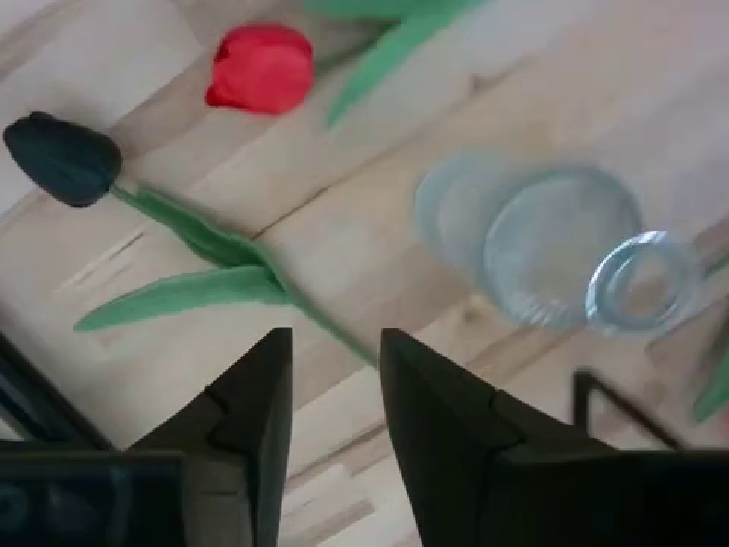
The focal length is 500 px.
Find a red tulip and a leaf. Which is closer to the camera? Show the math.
Red tulip: at (265, 55), depth ≈ 20.8 cm
Leaf: at (245, 283), depth ≈ 24.3 cm
Compare the depths: 20.8 < 24.3
Answer: red tulip
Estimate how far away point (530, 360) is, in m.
0.283
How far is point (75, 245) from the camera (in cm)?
25.6
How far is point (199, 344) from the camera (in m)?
0.275
